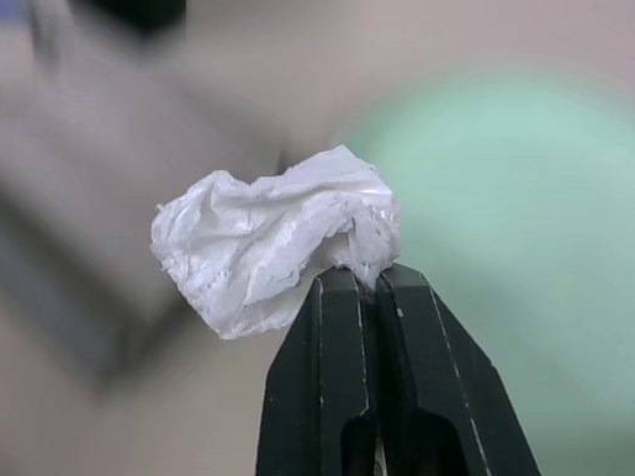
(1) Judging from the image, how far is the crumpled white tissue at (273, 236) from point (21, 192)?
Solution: Around 5.9 in, point to point.
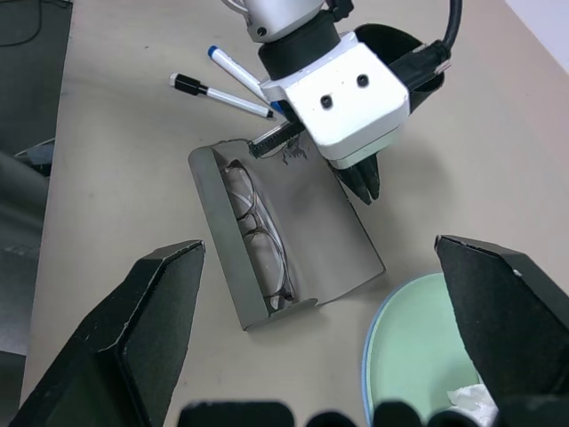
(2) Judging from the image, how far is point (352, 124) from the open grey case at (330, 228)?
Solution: Around 5.5 in, point to point.
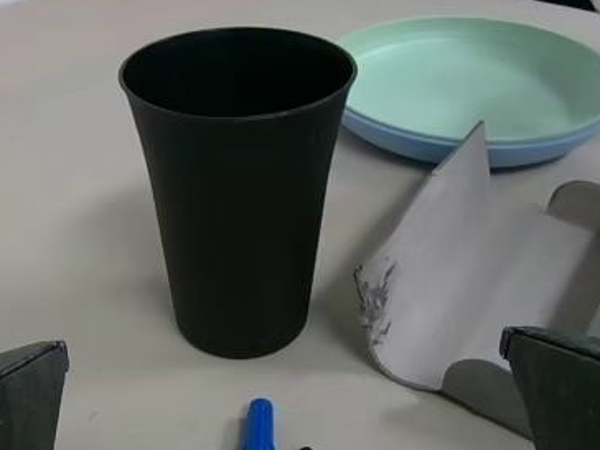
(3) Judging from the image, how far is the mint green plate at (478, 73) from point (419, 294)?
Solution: Around 10.5 in, point to point.
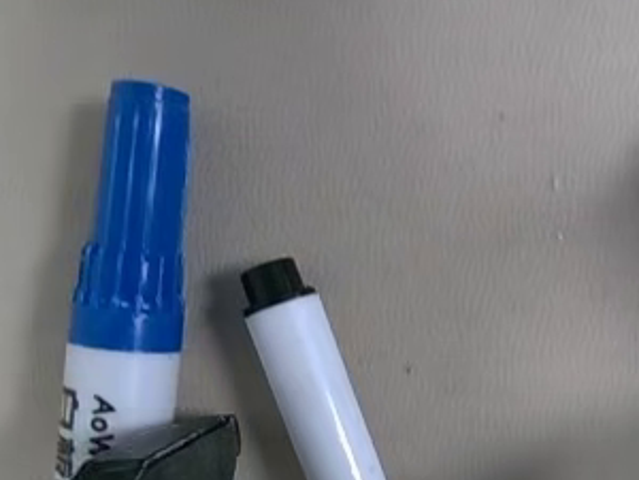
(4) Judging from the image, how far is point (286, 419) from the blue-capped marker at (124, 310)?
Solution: Around 0.9 in, point to point.
